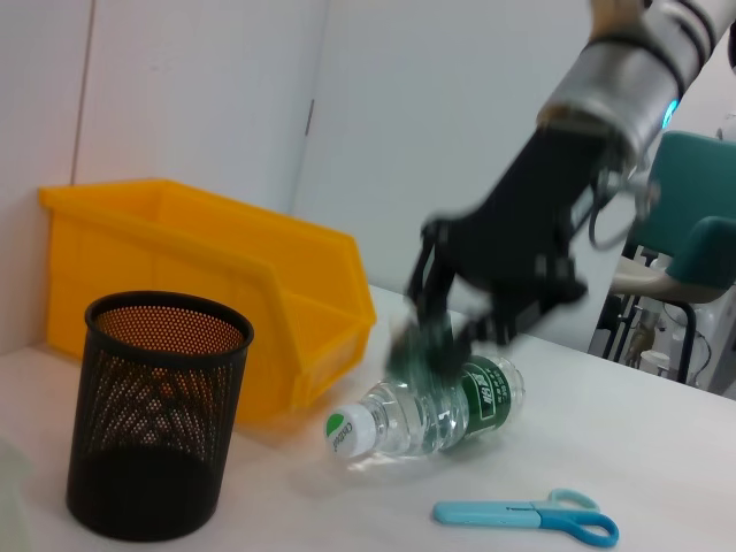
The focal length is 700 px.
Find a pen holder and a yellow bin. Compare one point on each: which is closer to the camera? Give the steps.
Pen holder: at (155, 431), depth ~ 33.2 cm
Yellow bin: at (197, 277), depth ~ 45.3 cm
Compare the depths: 33.2 < 45.3
Closer: pen holder
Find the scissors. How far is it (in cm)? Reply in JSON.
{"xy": [529, 513], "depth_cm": 43.5}
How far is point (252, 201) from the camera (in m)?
0.802
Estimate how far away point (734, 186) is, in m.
1.555
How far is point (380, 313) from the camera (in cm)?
77.5
